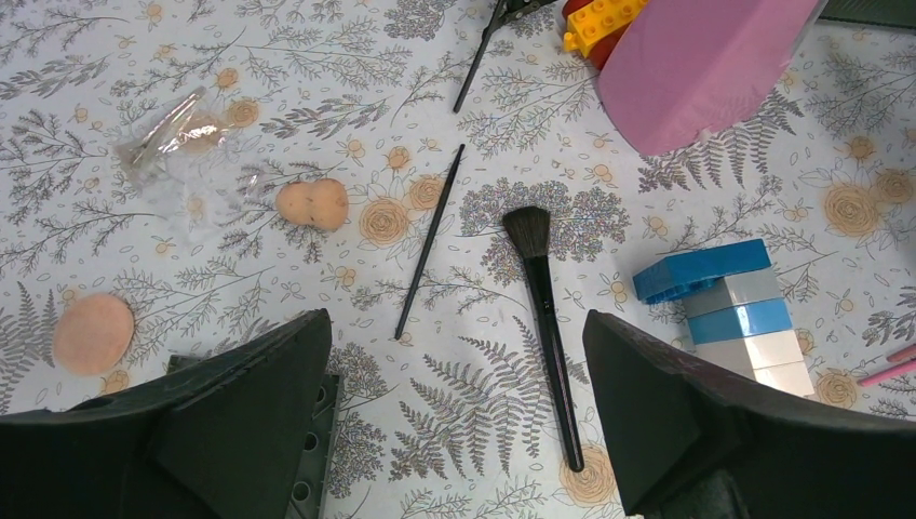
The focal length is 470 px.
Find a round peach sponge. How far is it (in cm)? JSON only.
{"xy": [93, 332], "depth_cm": 34.8}
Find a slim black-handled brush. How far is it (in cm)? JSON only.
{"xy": [526, 222], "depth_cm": 34.7}
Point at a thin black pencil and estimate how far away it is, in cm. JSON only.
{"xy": [453, 172], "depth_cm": 37.3}
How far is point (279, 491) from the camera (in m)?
0.110
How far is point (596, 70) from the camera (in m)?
0.396
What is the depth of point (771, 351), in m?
0.274
